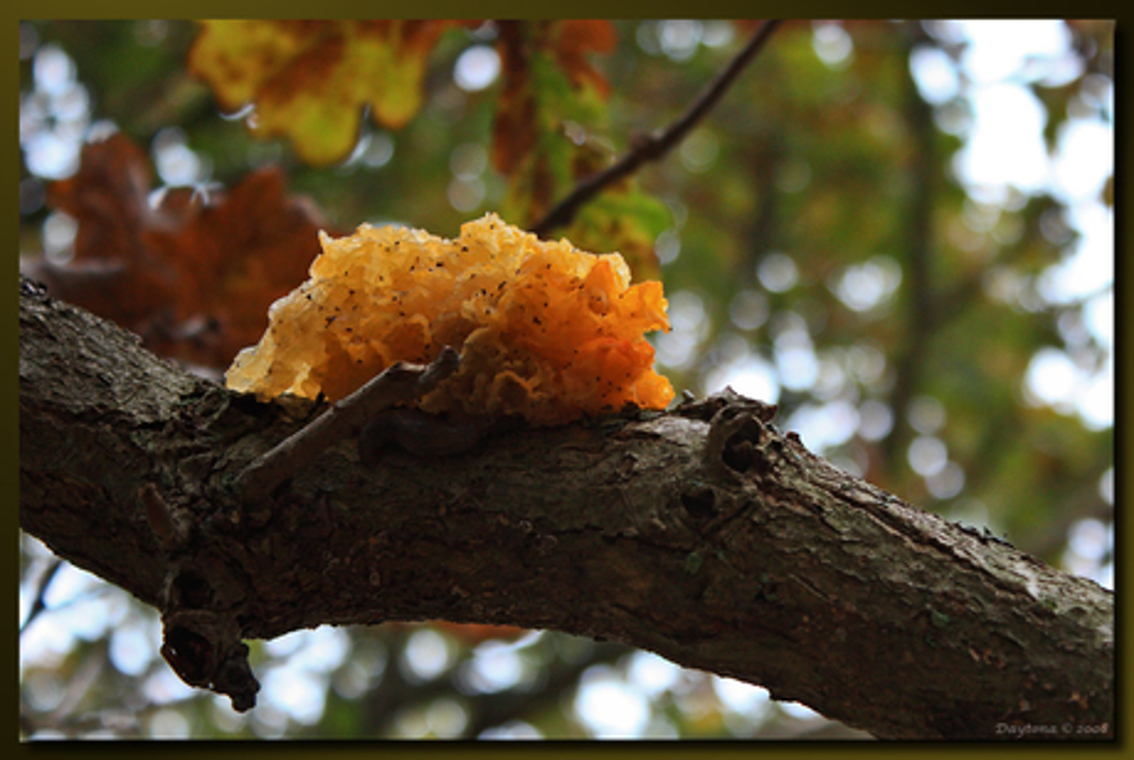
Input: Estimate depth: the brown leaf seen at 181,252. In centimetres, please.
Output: 24.0
